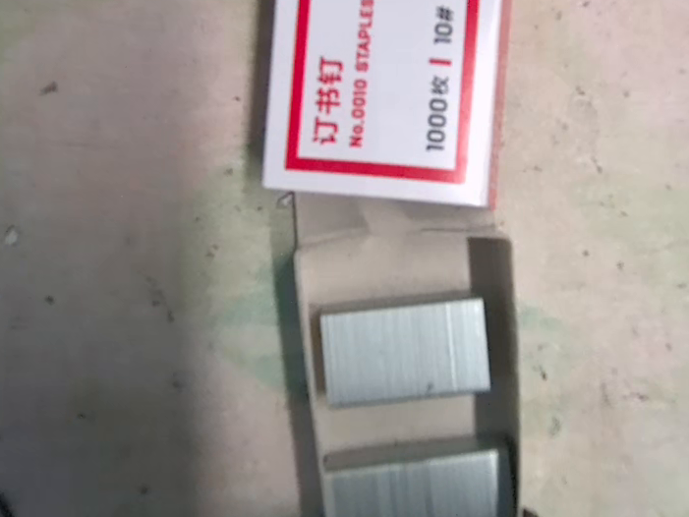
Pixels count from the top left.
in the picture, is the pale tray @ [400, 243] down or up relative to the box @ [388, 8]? Down
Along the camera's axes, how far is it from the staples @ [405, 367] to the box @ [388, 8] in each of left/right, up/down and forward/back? 0.1 inches left, then 1.7 inches up, then 0.2 inches forward
